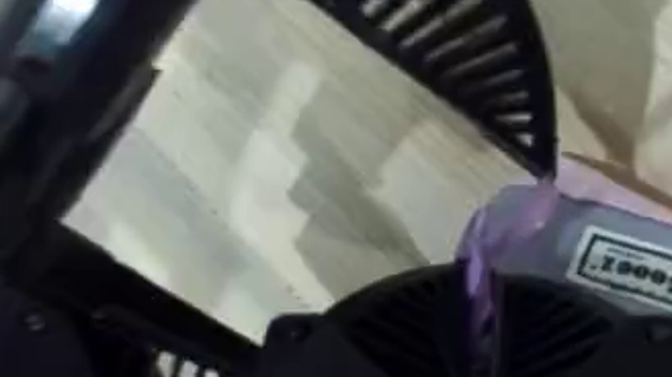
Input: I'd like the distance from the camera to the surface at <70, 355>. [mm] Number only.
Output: 197
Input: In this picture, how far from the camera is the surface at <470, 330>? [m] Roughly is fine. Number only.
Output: 0.17
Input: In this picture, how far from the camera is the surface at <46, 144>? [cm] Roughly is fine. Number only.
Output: 17
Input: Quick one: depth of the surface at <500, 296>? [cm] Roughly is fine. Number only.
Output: 17
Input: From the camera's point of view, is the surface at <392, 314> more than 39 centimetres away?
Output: No.
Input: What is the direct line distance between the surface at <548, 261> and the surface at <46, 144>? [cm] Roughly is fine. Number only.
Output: 13
